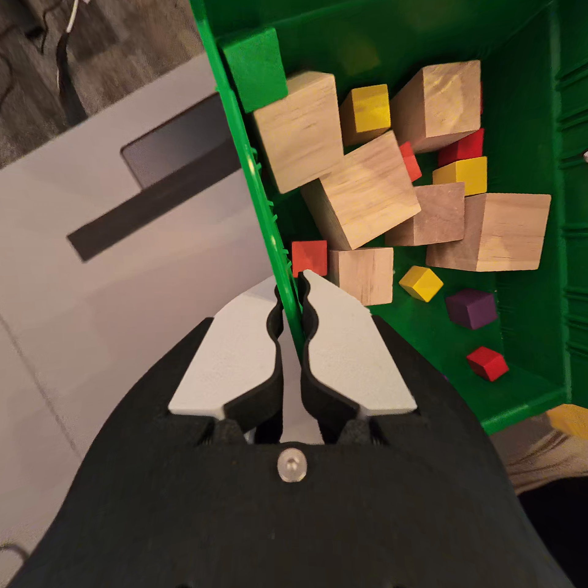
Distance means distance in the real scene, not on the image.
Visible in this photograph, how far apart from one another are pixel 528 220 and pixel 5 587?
767 millimetres

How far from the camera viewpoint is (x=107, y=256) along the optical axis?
0.37m

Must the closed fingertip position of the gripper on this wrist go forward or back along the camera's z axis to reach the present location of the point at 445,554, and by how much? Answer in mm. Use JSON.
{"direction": "back", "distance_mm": 104}

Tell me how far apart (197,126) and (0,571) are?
2.337ft

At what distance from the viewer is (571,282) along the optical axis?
17.2 centimetres

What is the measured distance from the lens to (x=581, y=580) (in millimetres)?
297

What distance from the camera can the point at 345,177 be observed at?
141 mm

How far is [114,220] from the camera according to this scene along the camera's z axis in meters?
0.37

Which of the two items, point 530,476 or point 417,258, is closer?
point 417,258

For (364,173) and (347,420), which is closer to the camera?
(347,420)

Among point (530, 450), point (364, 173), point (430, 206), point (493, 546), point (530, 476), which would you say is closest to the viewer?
point (493, 546)

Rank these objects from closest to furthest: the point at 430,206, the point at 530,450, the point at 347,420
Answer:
the point at 347,420, the point at 430,206, the point at 530,450

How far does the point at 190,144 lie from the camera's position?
14.68 inches

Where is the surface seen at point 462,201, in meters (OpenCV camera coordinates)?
(0.114, -0.063, 0.167)

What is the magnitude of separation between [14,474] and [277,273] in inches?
21.41

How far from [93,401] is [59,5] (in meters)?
1.75

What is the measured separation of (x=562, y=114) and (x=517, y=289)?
121 millimetres

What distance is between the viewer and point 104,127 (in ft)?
1.22

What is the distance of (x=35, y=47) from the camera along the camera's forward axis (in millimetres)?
1067

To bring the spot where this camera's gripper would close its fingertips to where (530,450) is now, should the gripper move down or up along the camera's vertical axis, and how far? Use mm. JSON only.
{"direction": "down", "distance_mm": 243}

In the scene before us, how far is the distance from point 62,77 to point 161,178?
1305mm

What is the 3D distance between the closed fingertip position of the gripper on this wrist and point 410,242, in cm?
8.9

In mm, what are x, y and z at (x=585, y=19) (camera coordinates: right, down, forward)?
(157, -148, 133)

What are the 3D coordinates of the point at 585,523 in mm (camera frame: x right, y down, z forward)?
(395, 311, 335)

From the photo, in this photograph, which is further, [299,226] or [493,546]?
[299,226]

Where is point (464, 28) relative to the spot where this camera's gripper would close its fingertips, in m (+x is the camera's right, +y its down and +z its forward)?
(0.099, -0.144, 0.001)

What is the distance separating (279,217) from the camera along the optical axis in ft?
0.60
